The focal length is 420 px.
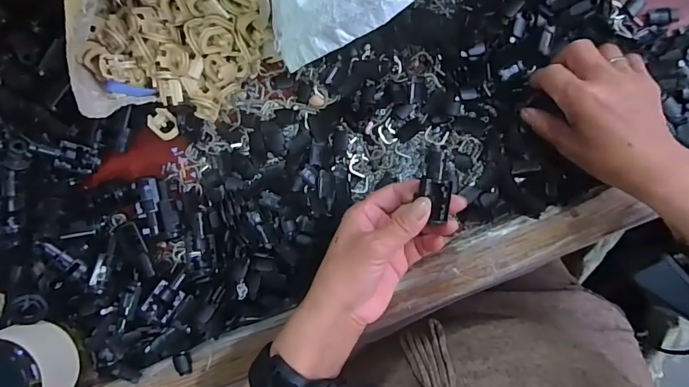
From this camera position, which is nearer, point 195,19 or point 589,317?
point 195,19

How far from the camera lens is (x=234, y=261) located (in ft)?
1.231

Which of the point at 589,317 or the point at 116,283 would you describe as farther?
the point at 589,317

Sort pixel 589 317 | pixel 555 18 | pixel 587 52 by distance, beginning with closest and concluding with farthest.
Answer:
1. pixel 587 52
2. pixel 555 18
3. pixel 589 317

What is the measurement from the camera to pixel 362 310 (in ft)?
0.973

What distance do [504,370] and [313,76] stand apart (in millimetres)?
305

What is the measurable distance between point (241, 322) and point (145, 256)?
0.105 m

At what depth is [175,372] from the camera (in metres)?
0.378

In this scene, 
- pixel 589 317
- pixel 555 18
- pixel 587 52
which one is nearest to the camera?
pixel 587 52

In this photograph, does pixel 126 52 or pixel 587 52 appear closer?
pixel 587 52

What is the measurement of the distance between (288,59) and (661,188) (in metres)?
0.277

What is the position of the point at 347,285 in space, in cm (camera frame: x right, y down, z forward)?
(0.2, 6.2, 28.1)

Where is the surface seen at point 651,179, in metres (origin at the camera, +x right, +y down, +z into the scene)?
(0.205, -0.009, 0.279)

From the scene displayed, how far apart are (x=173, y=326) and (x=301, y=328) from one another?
0.476 feet

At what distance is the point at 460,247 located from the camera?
365 millimetres

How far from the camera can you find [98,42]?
0.356 metres

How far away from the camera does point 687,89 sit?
0.352 meters

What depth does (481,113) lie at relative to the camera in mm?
358

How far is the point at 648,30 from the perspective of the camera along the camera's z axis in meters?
0.354

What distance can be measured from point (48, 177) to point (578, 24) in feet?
1.551

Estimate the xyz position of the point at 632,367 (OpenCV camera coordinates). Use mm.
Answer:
(299, 181, 435)

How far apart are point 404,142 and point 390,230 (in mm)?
111

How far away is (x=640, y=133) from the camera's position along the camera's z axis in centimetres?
28.6
